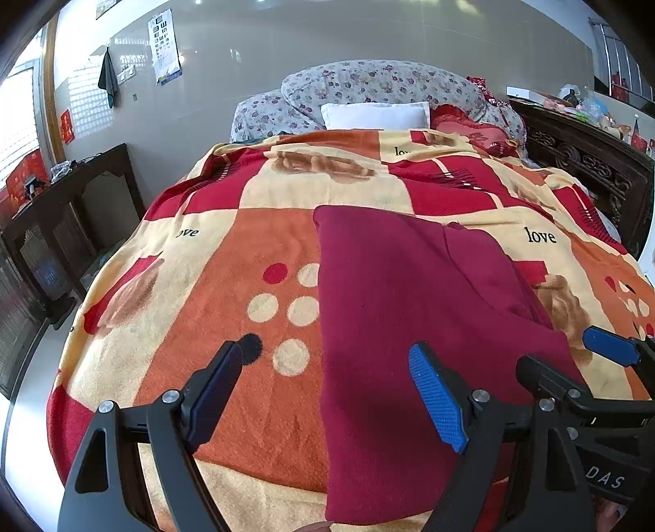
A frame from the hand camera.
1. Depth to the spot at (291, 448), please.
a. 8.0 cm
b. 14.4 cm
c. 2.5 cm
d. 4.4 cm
b.
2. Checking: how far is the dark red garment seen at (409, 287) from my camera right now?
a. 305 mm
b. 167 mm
b.
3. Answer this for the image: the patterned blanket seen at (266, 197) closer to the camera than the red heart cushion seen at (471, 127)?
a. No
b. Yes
b.
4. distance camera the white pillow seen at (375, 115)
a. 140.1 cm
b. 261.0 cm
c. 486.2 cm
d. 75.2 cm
d.
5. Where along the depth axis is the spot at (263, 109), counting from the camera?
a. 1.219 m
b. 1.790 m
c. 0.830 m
c.
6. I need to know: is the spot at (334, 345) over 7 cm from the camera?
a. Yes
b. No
a.
